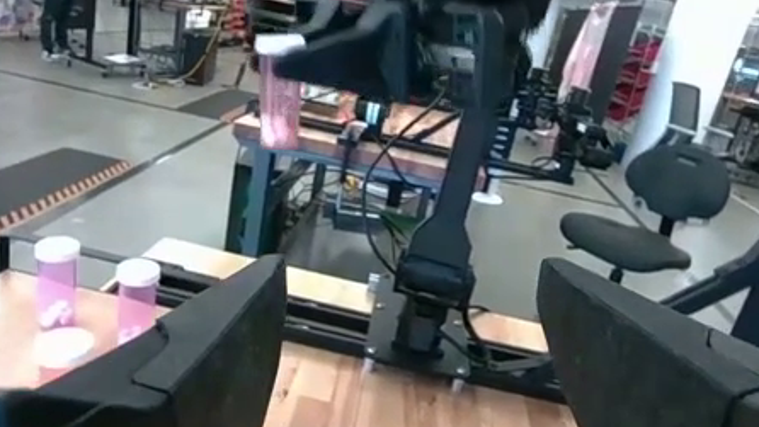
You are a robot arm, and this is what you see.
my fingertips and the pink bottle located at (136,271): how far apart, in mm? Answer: 303 millimetres
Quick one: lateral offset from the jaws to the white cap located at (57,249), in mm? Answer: left by 226 millimetres
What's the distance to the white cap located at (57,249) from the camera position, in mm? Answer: 373 millimetres
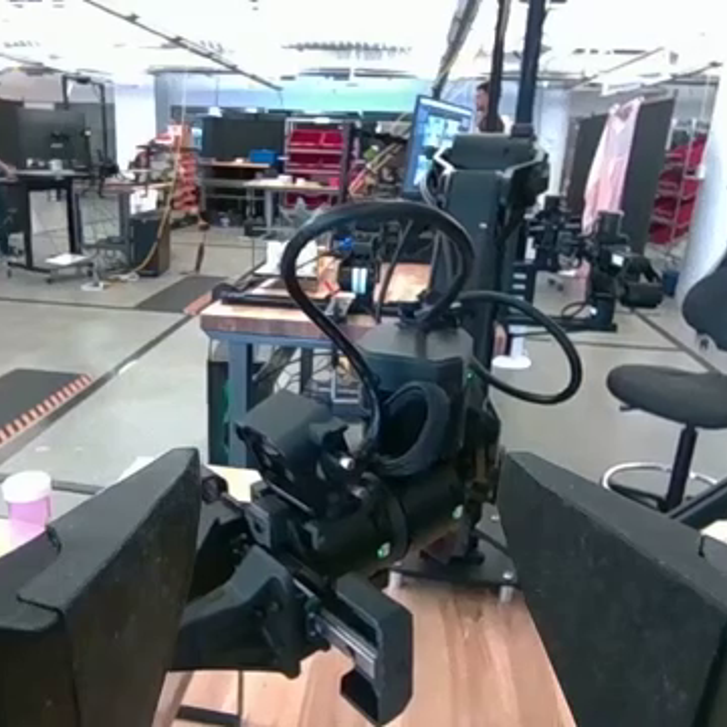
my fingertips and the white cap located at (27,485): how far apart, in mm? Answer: 335 millimetres
